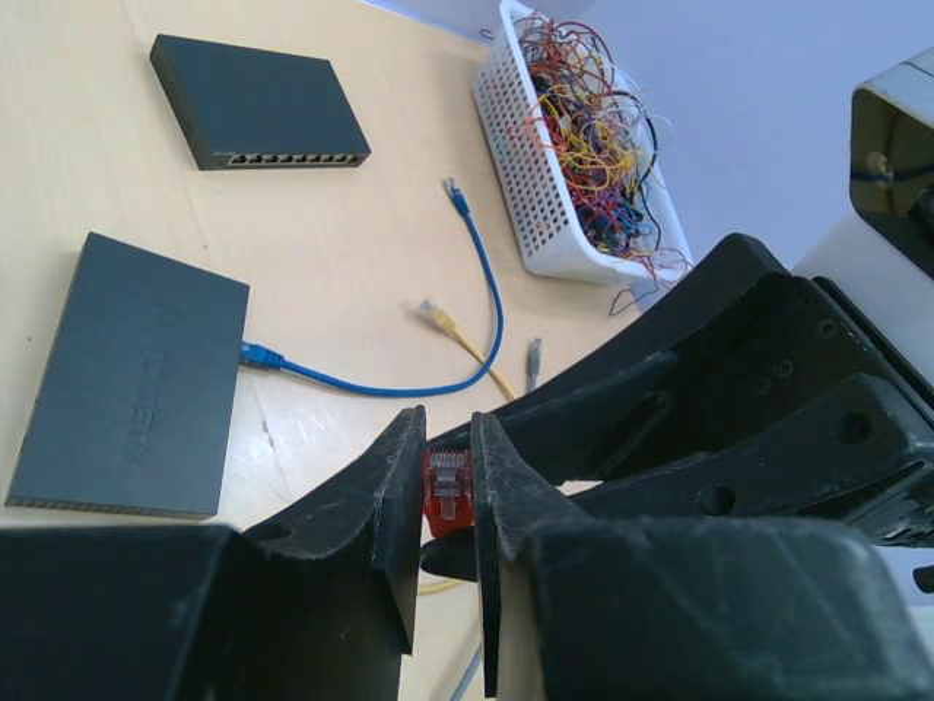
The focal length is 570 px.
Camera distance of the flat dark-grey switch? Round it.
13 inches
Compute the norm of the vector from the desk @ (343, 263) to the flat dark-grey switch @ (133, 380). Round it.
8 inches
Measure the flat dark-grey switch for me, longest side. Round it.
6 inches
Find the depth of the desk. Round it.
19 inches
